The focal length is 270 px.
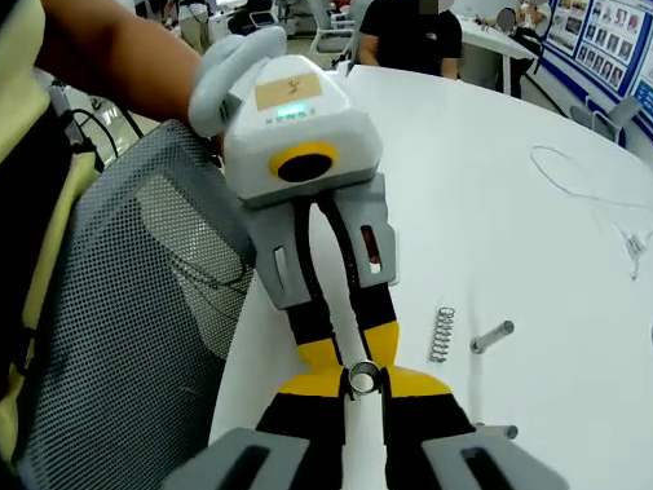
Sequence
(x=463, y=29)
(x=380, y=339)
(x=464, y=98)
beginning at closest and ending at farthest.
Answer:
(x=380, y=339), (x=464, y=98), (x=463, y=29)

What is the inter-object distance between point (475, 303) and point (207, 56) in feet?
0.96

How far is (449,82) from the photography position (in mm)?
575

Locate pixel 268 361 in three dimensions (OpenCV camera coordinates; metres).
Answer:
(-0.054, 0.103, 0.225)

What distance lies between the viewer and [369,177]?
5.76 inches

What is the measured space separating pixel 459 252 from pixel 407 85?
1.525 ft

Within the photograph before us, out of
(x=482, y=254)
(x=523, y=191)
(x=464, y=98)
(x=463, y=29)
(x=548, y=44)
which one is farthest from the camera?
(x=548, y=44)

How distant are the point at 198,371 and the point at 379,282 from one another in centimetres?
20.6

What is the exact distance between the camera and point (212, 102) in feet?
0.31

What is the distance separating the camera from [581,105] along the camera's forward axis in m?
1.69

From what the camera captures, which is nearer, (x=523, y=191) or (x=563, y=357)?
(x=563, y=357)

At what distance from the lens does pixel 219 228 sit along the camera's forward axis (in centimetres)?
26.6

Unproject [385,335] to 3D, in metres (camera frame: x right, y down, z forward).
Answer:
(0.032, 0.051, 0.143)

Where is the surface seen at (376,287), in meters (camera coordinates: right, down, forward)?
(0.027, 0.023, 0.146)

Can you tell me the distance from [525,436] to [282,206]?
0.941 feet

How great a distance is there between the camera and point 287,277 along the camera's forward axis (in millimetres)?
149

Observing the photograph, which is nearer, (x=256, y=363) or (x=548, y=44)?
(x=256, y=363)

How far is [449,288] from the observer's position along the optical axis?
0.25 m

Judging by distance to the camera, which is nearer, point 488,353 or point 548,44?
point 488,353

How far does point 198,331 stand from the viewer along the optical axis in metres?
0.24

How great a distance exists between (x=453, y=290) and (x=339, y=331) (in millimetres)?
122

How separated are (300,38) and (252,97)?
481.2 centimetres

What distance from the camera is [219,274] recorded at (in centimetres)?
26.9
